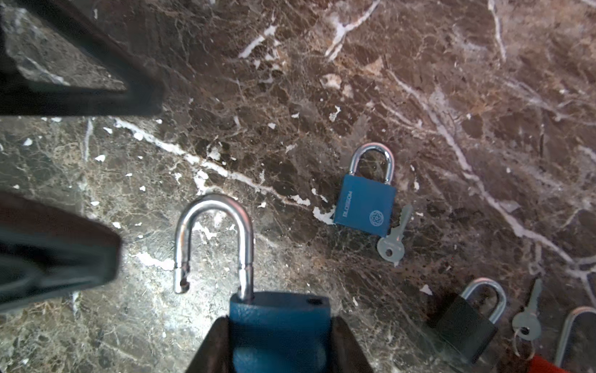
depth from camera for the large blue padlock at (x=279, y=328)
[inches] Leave out the unit.

3.3

Estimate depth: the black padlock at (x=464, y=331). [inches] Leave out the unit.

6.7

Find the distance between the small shut blue padlock at (x=364, y=202) and the camera. [inches] Leave out the unit.

6.9

Quick one: depth of point (x=172, y=246)? [inches] Leave out the unit.

7.2

Can you tell how far the silver key at (x=393, y=241) is from the camera? [inches] Leave out the unit.

7.3

Point (x=338, y=259) is how far from the camera? [inches] Leave out the unit.

7.3

